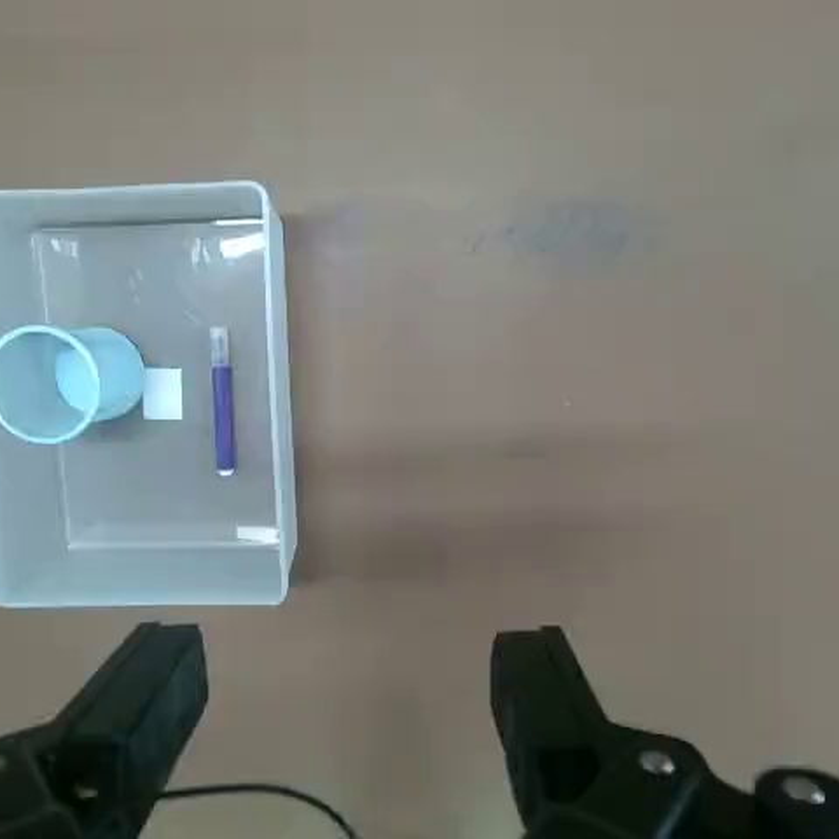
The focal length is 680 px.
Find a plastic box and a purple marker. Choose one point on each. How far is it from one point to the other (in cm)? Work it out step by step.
Plastic box: at (114, 516), depth ≈ 62.8 cm
Purple marker: at (219, 336), depth ≈ 59.7 cm
Difference in the image plane ≈ 19.5 cm
Depth difference = 62.8 - 59.7 = 3.1 cm
Total distance = √(difference in the image plane² + depth difference²) = √(19.5² + 3.1²) = 19.7 cm
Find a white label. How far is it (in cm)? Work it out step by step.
Position in the image: (165, 380)
Opposite edges: (163, 369), (163, 418)
Size in pixels = 418 - 369 = 49 px
Real size ≈ 4.4 cm
Depth = focal length · real size / size in pixels = 680 · 4.4 / 49 = 61.1 cm
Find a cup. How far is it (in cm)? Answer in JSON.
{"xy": [55, 380], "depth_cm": 60.8}
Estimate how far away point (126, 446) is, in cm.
61.6
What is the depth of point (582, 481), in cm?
61.4
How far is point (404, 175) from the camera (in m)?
0.57
